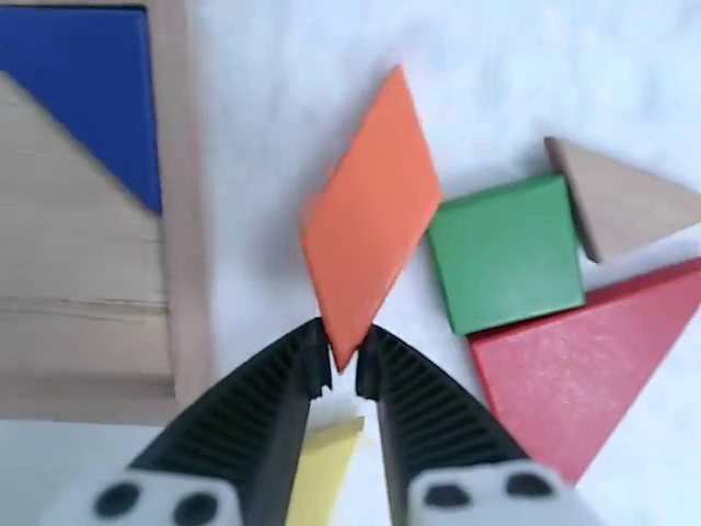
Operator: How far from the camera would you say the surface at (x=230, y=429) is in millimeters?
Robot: 90
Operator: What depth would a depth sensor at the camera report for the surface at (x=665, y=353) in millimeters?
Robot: 127
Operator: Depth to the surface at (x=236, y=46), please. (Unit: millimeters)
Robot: 116
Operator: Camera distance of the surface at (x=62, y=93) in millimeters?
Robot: 112
